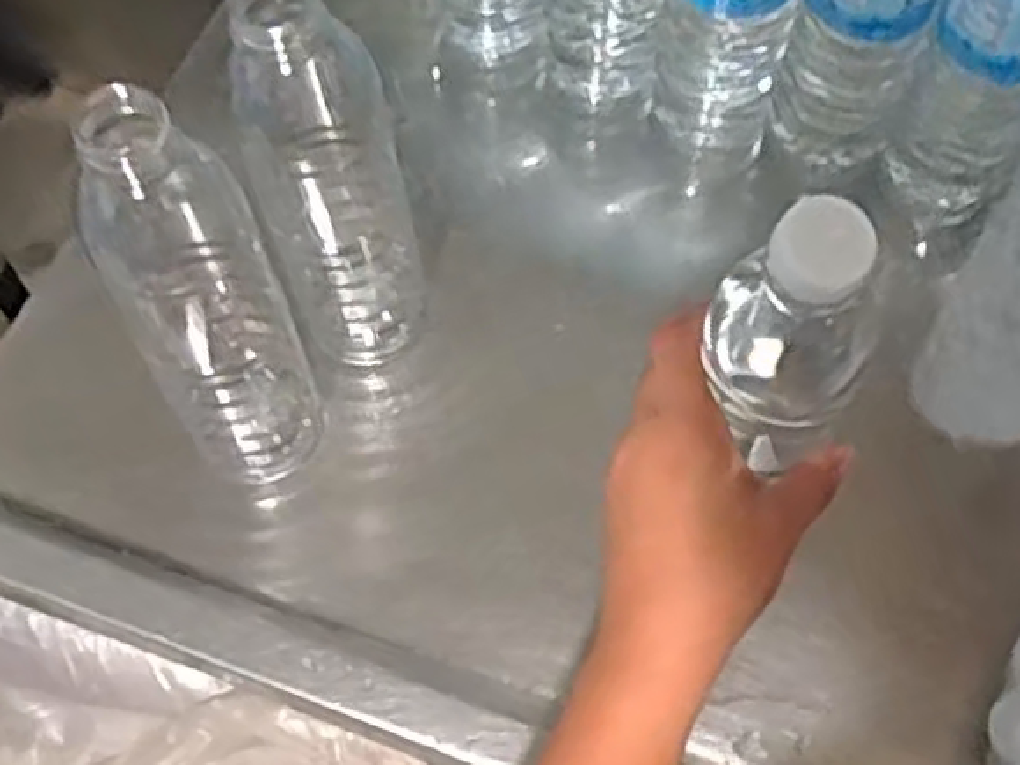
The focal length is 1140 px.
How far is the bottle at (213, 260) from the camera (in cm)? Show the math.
Edge pixels: (96, 90), (299, 469)
True size ≈ 17.2 cm
Size in the image = √((299 - 96)² + (469 - 90)²) = 430 px
Distance = focal length × true size / size in the image = 1140 × 17.2 / 430 = 45.6 cm
